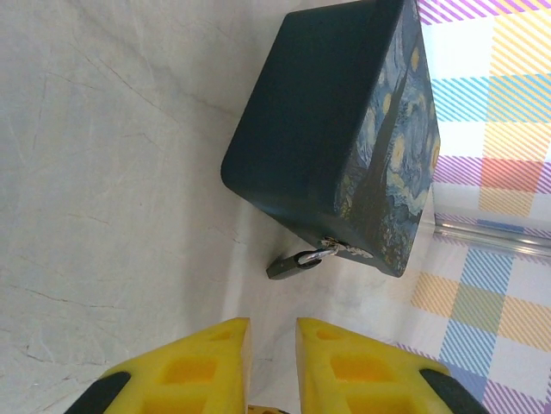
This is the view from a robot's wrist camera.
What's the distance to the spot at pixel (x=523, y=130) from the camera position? About 20.3 inches.
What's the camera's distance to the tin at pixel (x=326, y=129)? I'd estimate 6.4 inches.
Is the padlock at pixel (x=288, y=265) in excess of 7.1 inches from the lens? yes
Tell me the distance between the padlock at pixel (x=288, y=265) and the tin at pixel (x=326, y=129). Approximately 4.2 inches.
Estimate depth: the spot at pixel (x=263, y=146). Roughly 7.1 inches from the viewpoint.
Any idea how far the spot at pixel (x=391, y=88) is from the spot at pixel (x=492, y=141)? Roughly 19.4 inches in a straight line.
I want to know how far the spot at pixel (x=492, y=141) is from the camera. 21.9 inches from the camera.
